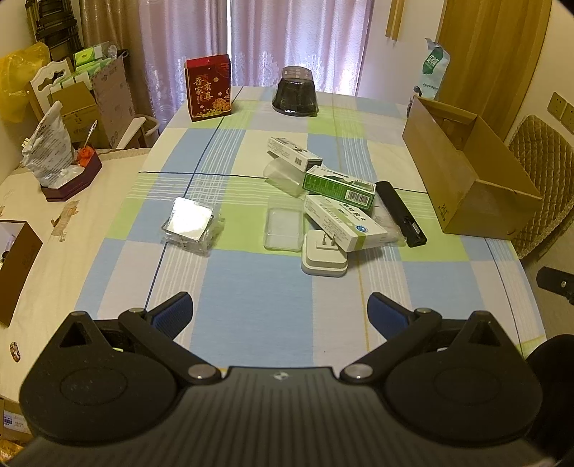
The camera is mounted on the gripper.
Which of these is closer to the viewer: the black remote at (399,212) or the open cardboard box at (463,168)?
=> The open cardboard box sits closer.
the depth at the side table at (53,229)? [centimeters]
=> That's 69.9 centimeters.
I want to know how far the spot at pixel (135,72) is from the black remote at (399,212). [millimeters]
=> About 1797 millimeters apart.
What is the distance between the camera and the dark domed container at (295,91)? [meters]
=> Estimated at 0.624 meters.
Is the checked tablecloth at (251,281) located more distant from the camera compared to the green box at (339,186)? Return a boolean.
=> False
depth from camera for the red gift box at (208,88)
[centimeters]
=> That's 56.0 centimeters.
